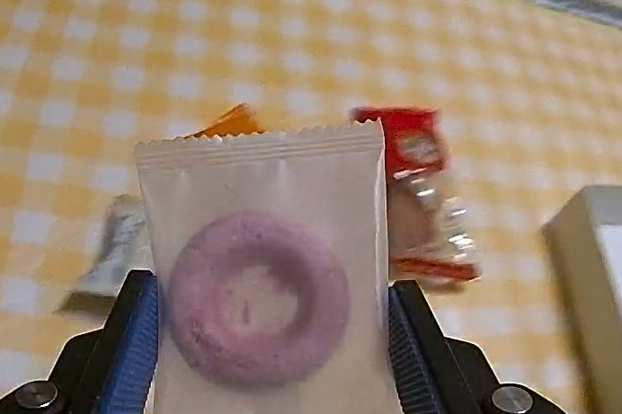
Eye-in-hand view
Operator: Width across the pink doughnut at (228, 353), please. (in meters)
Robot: Looks like 0.037m.
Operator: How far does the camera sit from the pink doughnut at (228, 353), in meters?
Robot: Close to 0.109m.
